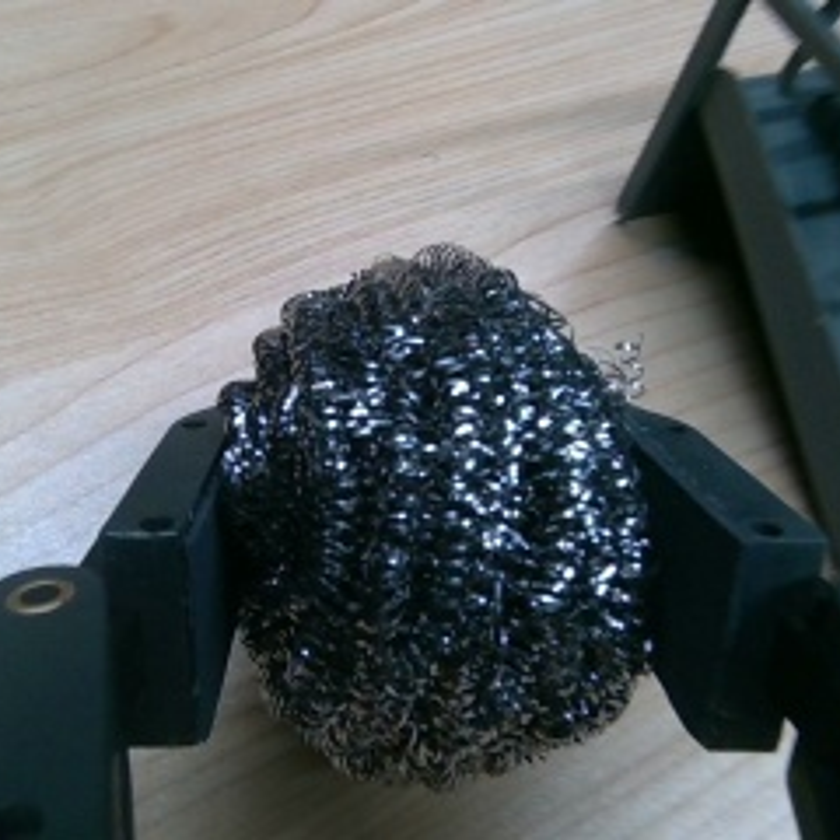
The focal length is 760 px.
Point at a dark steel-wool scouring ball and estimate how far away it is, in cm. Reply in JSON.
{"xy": [435, 502], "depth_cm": 7.1}
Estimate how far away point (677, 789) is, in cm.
11.8
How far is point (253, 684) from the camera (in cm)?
11.8
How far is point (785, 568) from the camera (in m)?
0.067
